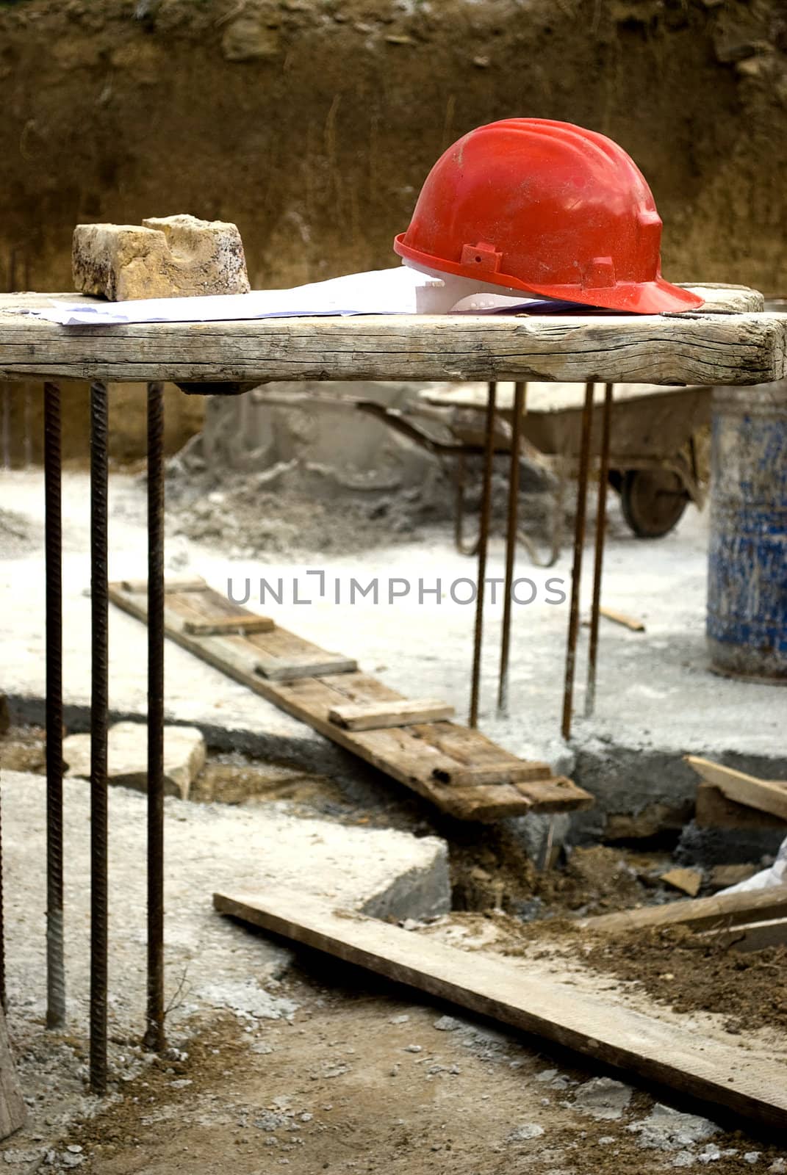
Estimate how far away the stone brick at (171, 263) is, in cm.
452.0
